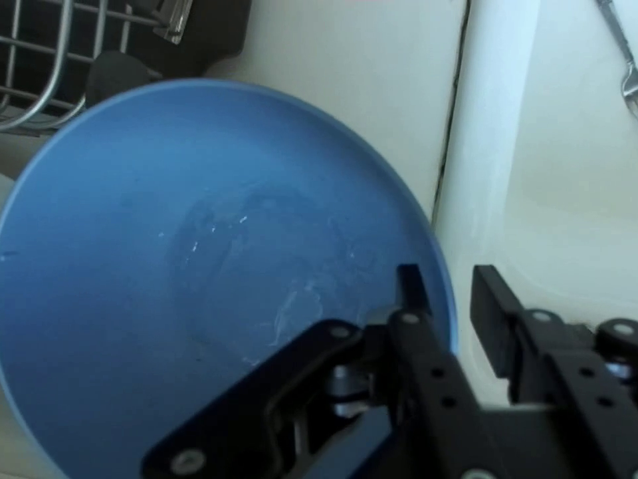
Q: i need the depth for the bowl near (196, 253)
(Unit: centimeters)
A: Its depth is about 24.7 centimetres.
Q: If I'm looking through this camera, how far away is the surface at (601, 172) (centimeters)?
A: 47.9 centimetres, roughly.
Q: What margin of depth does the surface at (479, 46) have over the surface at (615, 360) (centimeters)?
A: 20.2 centimetres, approximately.
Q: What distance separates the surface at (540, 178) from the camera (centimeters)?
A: Estimated at 48.7 centimetres.
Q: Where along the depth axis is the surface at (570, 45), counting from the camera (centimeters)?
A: 46.9 centimetres from the camera.
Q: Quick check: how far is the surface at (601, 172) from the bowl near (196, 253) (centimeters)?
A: Around 42.7 centimetres, point to point.
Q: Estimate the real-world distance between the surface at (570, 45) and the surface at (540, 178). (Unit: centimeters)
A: Best guess: 13.4 centimetres.
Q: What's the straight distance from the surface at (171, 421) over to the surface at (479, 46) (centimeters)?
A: Around 28.4 centimetres, point to point.
